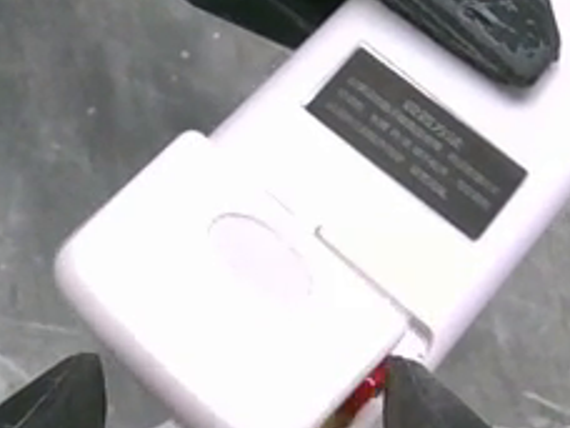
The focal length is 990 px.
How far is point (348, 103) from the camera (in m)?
0.169
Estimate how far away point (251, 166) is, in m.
0.163
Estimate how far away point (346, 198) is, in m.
0.163
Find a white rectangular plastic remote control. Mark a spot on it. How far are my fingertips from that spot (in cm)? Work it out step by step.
Where the fingertips would meet: at (238, 385), depth ~ 14.9 cm
White rectangular plastic remote control: at (301, 244), depth ~ 15.9 cm
Forward = object depth - fingertip depth = 15.9 - 14.9 = 1.0 cm
Right of the fingertips ~ 1.0 cm
Down from the fingertips ~ -2.1 cm
Distance = sqrt(forward**2 + right**2 + down**2) = sqrt(1.0**2 + 1.0**2 + (-2.1)**2) = 2.5 cm
